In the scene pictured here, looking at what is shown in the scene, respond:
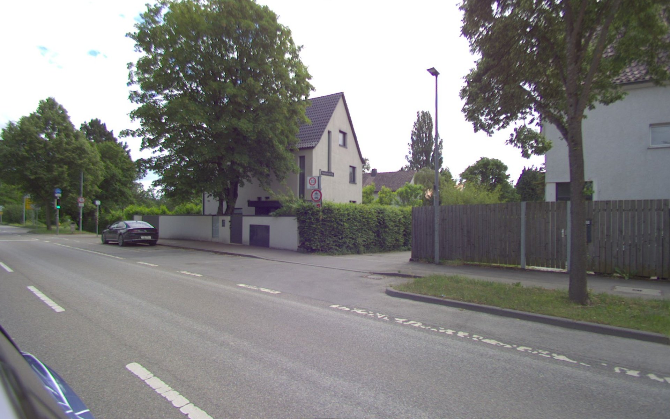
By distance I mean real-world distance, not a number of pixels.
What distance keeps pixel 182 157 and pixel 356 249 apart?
11.0m

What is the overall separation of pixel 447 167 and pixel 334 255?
1816 inches

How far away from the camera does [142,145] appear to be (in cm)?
1985

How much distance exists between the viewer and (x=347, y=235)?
57.9 ft

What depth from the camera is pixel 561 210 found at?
943cm

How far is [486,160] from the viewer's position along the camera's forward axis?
74.8m

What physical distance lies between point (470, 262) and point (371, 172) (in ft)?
127

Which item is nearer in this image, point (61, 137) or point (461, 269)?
point (461, 269)

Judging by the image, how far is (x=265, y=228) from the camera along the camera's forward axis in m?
17.6

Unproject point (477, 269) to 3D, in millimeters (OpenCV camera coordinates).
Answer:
(4344, 1752, 10262)

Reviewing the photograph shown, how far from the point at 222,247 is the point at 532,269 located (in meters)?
14.5

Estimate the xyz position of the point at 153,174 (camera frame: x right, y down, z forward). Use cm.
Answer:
(-981, -184, 1937)

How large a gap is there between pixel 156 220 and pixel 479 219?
24.6 m

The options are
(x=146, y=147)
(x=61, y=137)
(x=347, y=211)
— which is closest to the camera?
(x=347, y=211)

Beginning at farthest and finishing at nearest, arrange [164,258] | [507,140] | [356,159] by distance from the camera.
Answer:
[356,159] > [164,258] > [507,140]

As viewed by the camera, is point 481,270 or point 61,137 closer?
point 481,270

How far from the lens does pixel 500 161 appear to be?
75598 mm

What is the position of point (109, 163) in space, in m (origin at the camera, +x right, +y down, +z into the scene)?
(-30.31, -5.99, 47.88)

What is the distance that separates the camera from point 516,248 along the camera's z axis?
10163 mm

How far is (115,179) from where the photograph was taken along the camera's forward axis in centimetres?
4569

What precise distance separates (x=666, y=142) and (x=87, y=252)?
23587 mm

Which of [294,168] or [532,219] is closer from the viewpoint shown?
[532,219]

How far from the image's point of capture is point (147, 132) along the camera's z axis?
1808 centimetres
